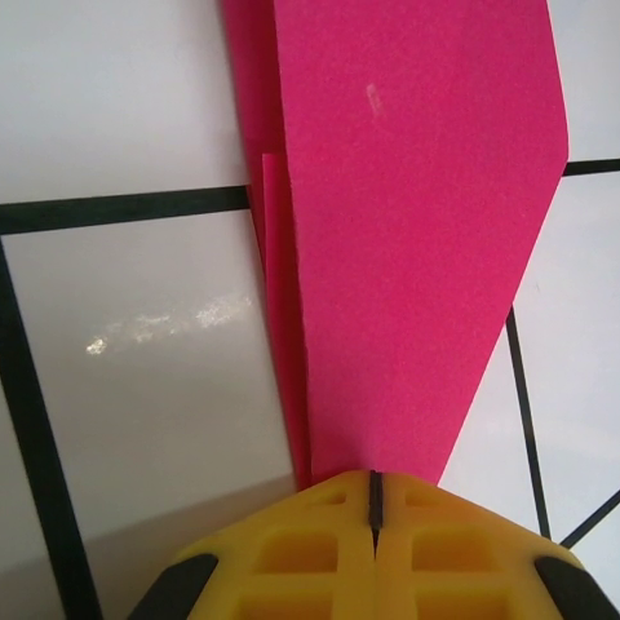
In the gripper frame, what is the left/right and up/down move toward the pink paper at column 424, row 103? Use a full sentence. To line the gripper up with the pink paper at column 424, row 103 in its own frame, it should move 1 centimetre to the right and 6 centimetres up.
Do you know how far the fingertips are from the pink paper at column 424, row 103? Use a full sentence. The gap from the gripper tips to the pink paper at column 424, row 103 is around 8 centimetres.
